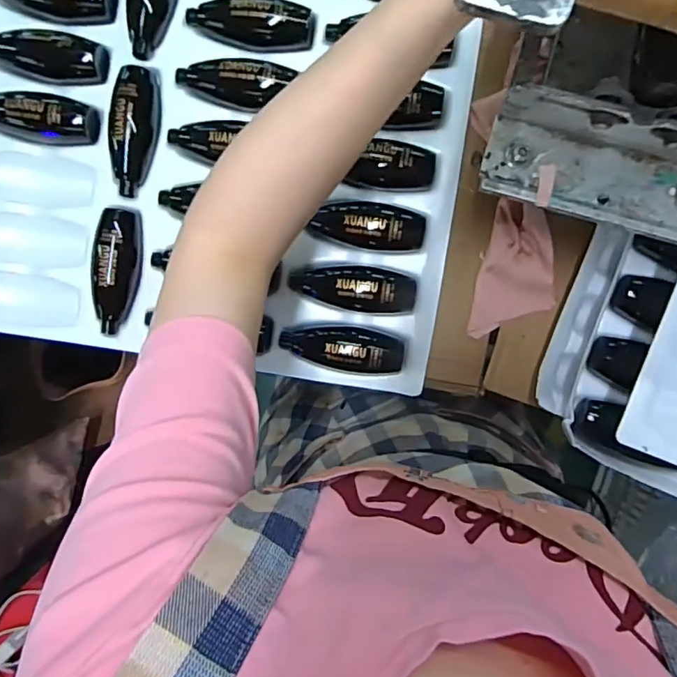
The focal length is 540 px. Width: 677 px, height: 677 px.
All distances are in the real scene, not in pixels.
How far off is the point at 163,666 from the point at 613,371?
373mm

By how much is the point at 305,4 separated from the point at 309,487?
0.38 meters

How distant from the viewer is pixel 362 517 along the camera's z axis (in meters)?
0.26

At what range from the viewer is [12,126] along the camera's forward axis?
47.1 cm

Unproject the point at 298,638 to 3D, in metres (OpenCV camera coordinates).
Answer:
(-0.015, 0.112, 0.198)

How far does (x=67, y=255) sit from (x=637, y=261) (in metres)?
0.46

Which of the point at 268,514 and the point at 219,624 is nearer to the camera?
the point at 219,624

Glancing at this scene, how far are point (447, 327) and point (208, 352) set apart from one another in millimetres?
256

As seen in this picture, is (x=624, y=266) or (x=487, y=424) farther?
(x=487, y=424)

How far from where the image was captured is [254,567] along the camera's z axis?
210 millimetres

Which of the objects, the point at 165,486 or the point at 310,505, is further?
the point at 310,505

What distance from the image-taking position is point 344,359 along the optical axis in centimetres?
43.4

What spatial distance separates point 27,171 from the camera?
1.523ft

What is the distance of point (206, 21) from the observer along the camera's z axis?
46.0 cm

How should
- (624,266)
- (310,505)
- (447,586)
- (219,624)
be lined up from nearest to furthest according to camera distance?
1. (219,624)
2. (447,586)
3. (310,505)
4. (624,266)

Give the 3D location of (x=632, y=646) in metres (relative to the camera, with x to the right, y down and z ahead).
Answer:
(0.136, 0.142, 0.244)

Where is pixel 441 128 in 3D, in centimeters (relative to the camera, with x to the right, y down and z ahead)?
(8.4, -17.0, 43.9)

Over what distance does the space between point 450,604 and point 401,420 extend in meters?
0.31

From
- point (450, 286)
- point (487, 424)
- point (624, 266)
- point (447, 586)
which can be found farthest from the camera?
point (487, 424)

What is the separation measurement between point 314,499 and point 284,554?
44 millimetres

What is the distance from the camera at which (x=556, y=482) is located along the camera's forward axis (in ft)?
1.71

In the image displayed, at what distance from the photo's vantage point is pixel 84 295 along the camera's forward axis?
0.46 meters

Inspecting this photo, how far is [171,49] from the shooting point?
1.491 ft
